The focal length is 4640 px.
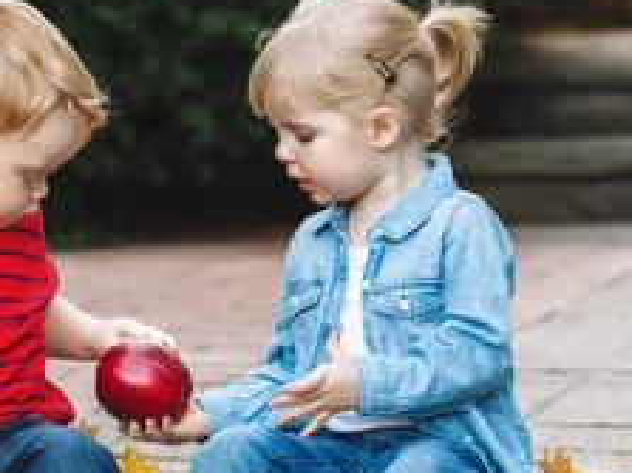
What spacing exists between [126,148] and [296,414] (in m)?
8.01

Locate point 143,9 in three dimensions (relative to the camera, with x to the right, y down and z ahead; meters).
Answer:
(-0.53, -0.69, 14.14)

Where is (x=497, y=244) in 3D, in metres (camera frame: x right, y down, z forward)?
(0.27, 0.01, 7.03)

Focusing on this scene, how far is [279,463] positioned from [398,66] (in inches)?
24.6

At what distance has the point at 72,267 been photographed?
46.1 feet

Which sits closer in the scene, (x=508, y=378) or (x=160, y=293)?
(x=508, y=378)

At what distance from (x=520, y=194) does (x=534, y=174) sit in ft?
0.33

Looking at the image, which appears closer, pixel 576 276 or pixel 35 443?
pixel 35 443

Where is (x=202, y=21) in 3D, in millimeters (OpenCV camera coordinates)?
(-346, -658, 14192)

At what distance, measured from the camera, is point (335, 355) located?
6862 millimetres

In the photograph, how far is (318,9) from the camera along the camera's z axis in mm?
7076

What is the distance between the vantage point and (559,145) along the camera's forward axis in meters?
16.5

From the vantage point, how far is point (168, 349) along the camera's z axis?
7.15 meters

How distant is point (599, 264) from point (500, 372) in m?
7.28

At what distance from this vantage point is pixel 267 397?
23.9 ft

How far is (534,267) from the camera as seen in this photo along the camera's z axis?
14.1 metres

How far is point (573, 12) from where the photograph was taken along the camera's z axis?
19.3 m

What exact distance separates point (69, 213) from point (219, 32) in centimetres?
157

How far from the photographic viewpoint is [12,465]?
6.98 metres

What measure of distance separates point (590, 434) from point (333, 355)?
1947 millimetres
